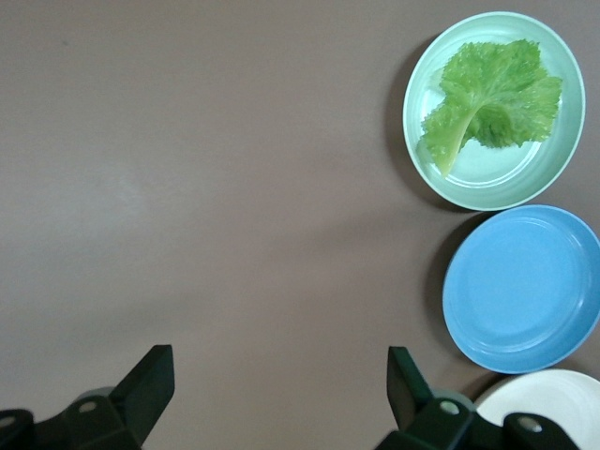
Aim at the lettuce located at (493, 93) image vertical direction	up
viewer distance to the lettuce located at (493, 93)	0.373 m
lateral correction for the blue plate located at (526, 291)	right
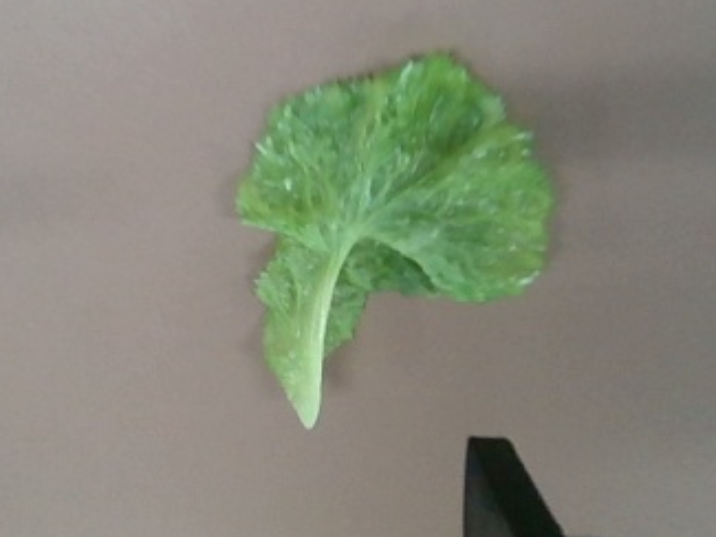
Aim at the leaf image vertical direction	up
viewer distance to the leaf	0.365 m
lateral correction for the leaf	right
